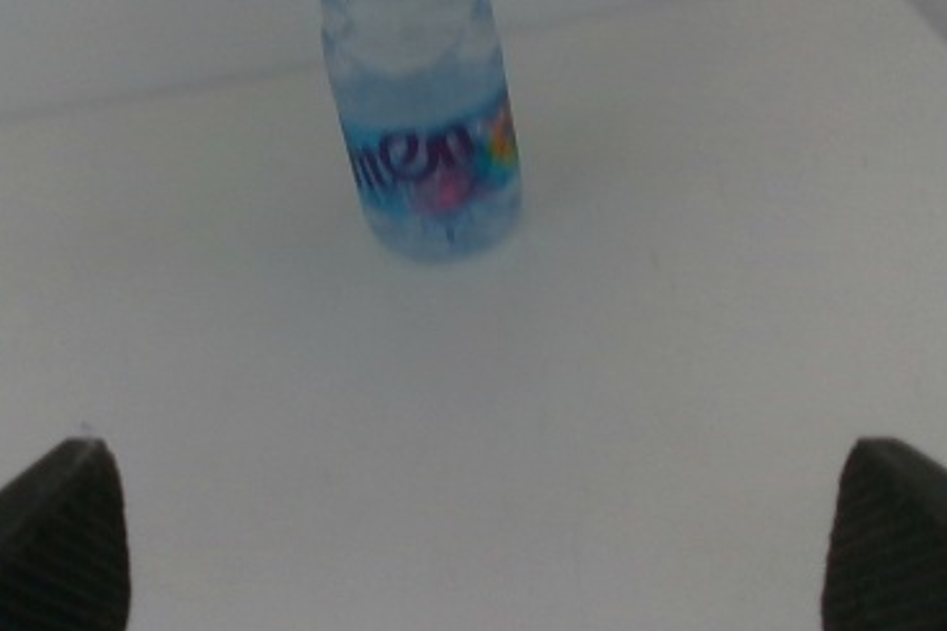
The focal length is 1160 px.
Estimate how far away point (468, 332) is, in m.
0.42
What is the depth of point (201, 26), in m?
0.65
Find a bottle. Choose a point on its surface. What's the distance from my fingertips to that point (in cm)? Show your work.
Where the fingertips would meet: at (480, 525), depth: about 11.9 cm
Bottle: at (411, 47), depth: about 41.2 cm
Forward = object depth - fingertip depth = 41.2 - 11.9 = 29.3 cm
Right of the fingertips: about -0.8 cm
Down from the fingertips: about -9.1 cm
Straight-line distance = sqrt(forward^2 + right^2 + down^2) = sqrt(29.3^2 + (-0.8)^2 + (-9.1)^2) = 30.7 cm
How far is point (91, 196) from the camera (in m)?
0.56
